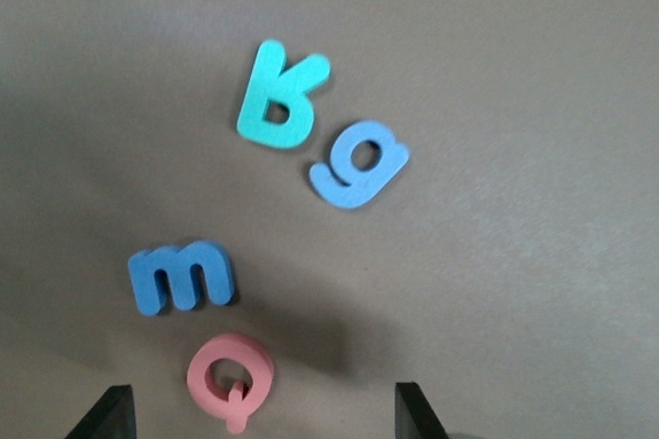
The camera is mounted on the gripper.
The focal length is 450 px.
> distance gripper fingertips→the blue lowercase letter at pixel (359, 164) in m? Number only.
0.090
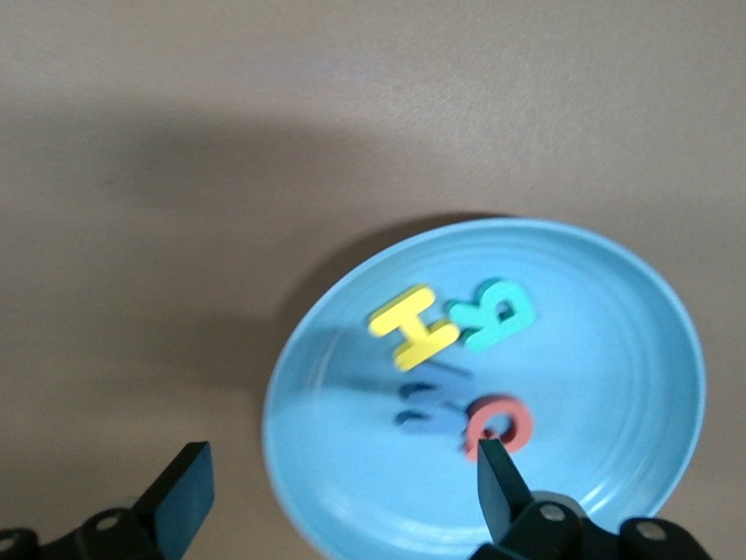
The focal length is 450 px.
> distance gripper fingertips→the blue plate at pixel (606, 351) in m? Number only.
0.132
